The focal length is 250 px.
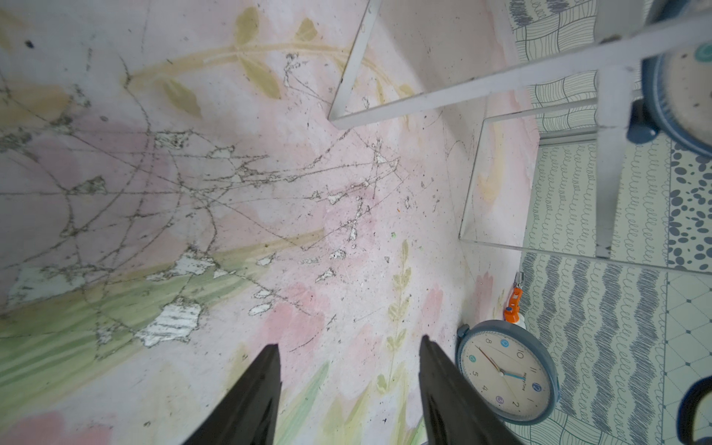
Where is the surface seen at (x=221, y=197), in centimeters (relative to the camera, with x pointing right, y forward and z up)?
(-7.6, 14.6, 1.0)

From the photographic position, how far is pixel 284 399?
7.28 inches

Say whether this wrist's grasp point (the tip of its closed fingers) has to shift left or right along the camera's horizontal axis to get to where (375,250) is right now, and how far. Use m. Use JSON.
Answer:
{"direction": "right", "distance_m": 0.023}

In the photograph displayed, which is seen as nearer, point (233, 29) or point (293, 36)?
point (233, 29)

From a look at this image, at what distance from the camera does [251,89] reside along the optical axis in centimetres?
15.4

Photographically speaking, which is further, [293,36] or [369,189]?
[369,189]

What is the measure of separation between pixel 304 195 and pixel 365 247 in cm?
8.2

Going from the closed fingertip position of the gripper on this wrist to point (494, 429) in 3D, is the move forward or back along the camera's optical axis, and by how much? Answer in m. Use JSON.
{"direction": "back", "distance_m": 0.037}

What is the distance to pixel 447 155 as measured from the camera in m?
0.341

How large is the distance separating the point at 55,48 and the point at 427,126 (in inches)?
11.59

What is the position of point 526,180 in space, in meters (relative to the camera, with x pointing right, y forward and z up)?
(0.474, 0.672, 0.091)

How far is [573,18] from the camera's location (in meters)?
0.483

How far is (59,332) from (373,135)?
227 mm

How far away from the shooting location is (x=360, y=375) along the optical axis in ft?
0.797

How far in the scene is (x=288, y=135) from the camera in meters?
0.174

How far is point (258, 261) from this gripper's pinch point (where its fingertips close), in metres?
0.095

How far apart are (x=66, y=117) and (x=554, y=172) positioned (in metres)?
0.998

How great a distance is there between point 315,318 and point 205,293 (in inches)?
3.39

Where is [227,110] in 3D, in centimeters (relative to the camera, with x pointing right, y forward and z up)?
(-7.2, 14.5, 5.8)

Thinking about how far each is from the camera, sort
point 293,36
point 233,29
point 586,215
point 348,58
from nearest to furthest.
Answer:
point 233,29, point 293,36, point 348,58, point 586,215

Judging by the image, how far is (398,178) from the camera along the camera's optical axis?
0.266 metres

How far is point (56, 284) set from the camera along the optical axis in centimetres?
10.4

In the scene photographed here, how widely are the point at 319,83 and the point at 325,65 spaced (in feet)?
0.049

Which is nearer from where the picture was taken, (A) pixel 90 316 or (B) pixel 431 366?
(B) pixel 431 366

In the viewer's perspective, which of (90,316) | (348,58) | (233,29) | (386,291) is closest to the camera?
(90,316)

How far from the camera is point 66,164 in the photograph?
0.341 ft

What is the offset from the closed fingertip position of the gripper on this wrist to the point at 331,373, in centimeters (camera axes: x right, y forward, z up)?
(-1.7, 12.1, -7.7)
